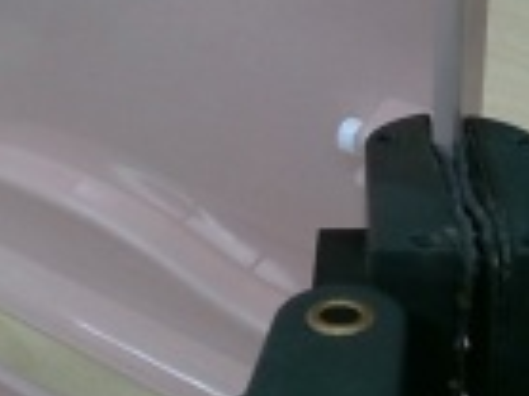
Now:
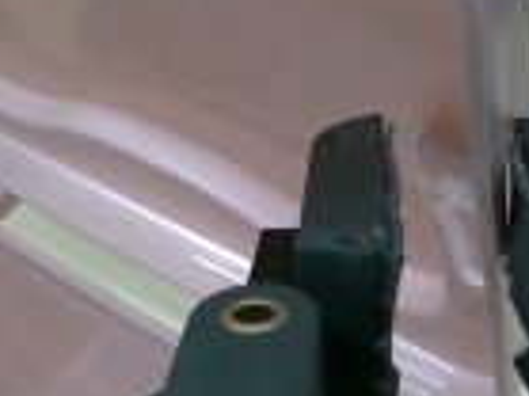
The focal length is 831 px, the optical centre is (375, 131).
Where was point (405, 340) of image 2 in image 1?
out of view
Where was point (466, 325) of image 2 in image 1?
out of view
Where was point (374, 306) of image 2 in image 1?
on the gripper
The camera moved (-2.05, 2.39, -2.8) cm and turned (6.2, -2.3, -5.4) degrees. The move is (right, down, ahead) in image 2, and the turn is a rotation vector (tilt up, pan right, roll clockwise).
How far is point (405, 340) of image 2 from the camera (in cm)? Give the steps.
In image 1: out of view, so can't triangulate
Depth ≈ 19.0 cm
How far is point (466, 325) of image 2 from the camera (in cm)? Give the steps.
In image 1: out of view, so can't triangulate
Depth ≈ 17.2 cm
